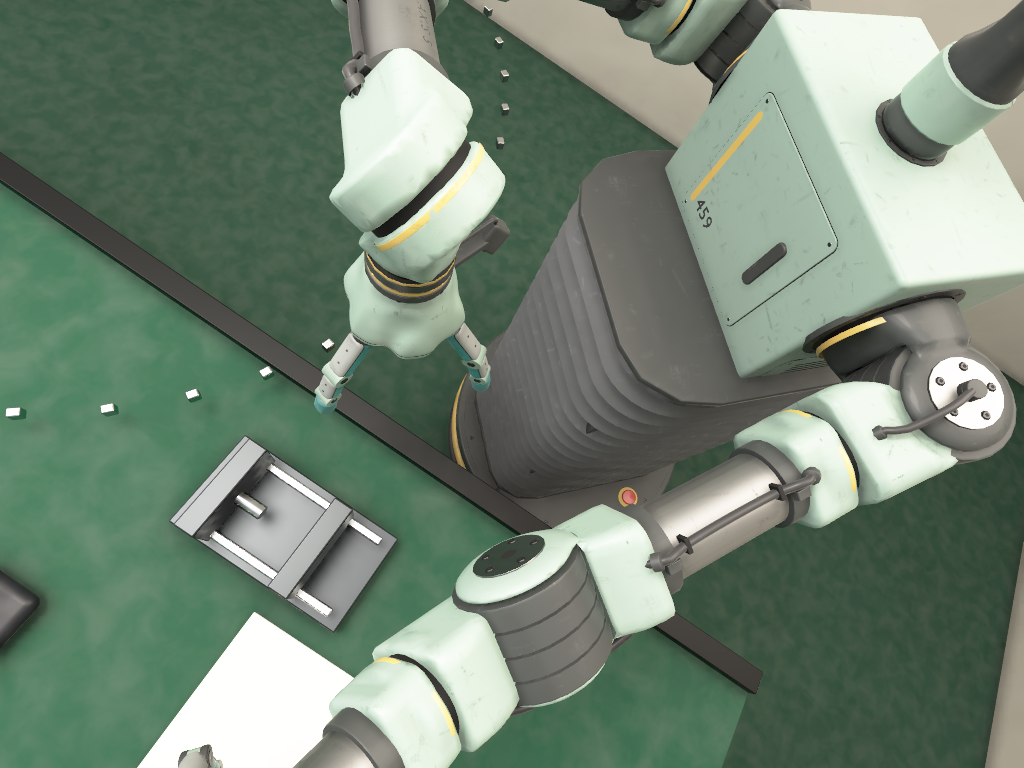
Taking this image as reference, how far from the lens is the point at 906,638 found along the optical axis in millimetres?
1611

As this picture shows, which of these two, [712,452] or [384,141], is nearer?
[384,141]

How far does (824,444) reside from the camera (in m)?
0.416

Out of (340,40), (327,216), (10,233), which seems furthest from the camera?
(340,40)

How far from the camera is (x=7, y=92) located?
1.523 meters

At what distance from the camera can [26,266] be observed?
681mm

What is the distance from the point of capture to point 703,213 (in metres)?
0.608

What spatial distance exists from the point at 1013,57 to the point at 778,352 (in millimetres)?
260

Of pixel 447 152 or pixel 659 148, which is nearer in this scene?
pixel 447 152

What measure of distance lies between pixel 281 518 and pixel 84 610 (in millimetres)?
207

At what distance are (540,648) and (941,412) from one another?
0.333m

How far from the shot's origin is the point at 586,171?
1909 millimetres

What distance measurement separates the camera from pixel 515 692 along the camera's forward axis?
13.85 inches

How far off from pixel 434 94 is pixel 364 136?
45 millimetres

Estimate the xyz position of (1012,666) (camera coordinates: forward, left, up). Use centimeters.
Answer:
(162.8, -145.7, -82.2)

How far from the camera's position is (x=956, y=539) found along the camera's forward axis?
69.45 inches

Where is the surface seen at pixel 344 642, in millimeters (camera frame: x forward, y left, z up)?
(628, 188, -290)

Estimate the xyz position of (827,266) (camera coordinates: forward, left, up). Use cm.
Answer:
(46.9, -26.4, 9.8)

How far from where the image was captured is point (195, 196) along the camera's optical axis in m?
1.551

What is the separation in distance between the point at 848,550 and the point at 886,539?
15.0 cm

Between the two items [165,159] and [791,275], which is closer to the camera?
[791,275]

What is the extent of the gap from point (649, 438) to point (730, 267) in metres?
0.249

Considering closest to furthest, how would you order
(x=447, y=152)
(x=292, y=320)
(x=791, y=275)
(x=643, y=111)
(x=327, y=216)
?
(x=447, y=152)
(x=791, y=275)
(x=292, y=320)
(x=327, y=216)
(x=643, y=111)
